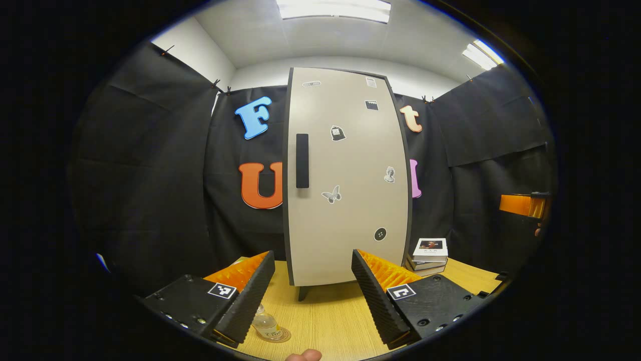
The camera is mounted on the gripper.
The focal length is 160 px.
I need to know: is the cabinet door at [346, 176] over 68 cm from the camera?
No

Let me know the depth of pixel [308, 77]. In cm, please.
About 46.9 cm

Which is the far one, pixel [425, 142] or pixel [245, 219]?
Pixel [425, 142]

Depth reading at pixel [257, 240], in cm?
About 86.4 cm

how far away is pixel [373, 199] from the cabinet door at [346, 176]
In cm, please.
About 11.3 cm

